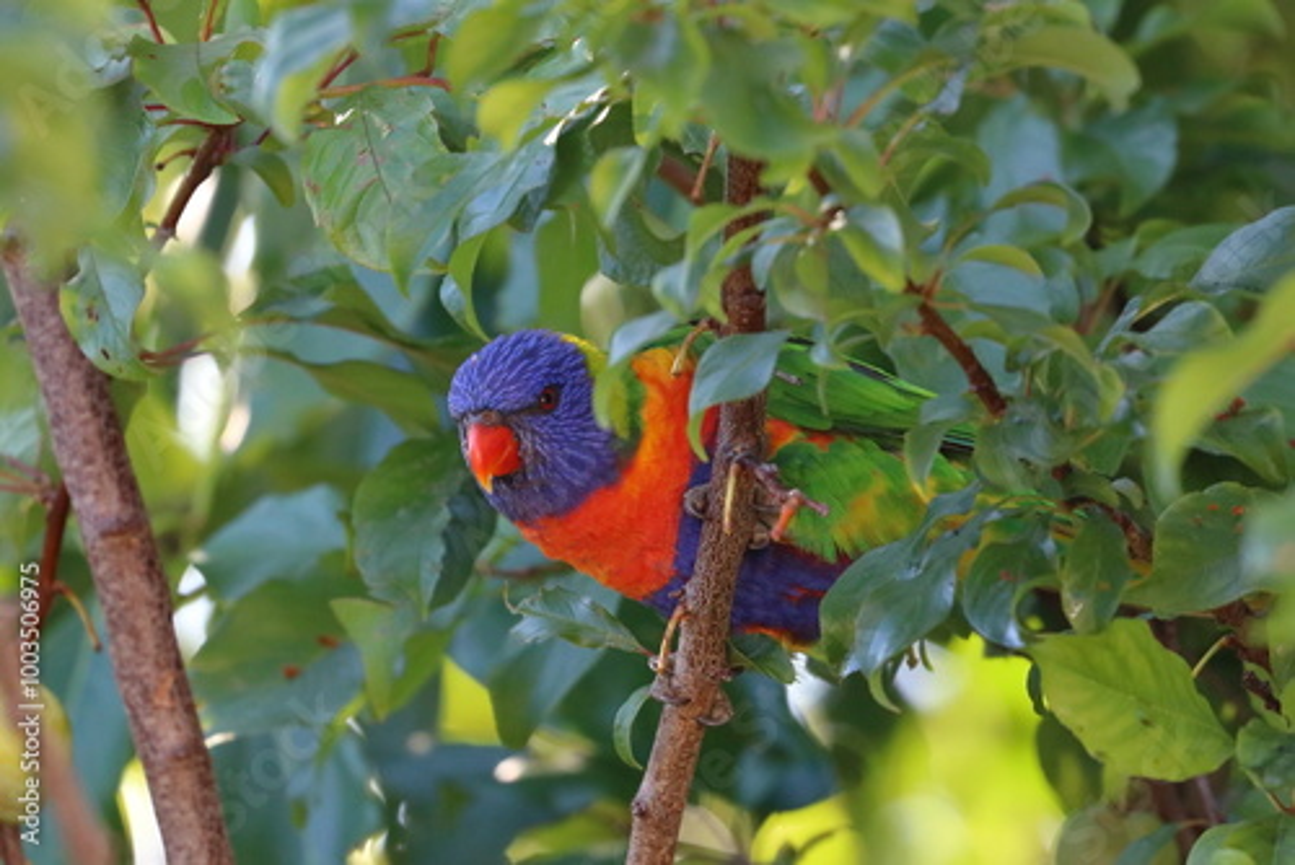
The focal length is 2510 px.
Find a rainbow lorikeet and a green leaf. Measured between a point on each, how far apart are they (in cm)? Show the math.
Rainbow lorikeet: pixel (656, 472), depth ~ 61.7 cm
Green leaf: pixel (1133, 703), depth ~ 49.8 cm
Difference in the image plane ~ 10.4 cm
Depth difference = 61.7 - 49.8 = 11.9 cm
Distance = sqrt(difference in the image plane**2 + depth difference**2) = sqrt(10.4**2 + 11.9**2) = 15.8 cm
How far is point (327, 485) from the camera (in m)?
0.715
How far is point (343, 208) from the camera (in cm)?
52.6
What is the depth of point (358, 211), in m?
0.524
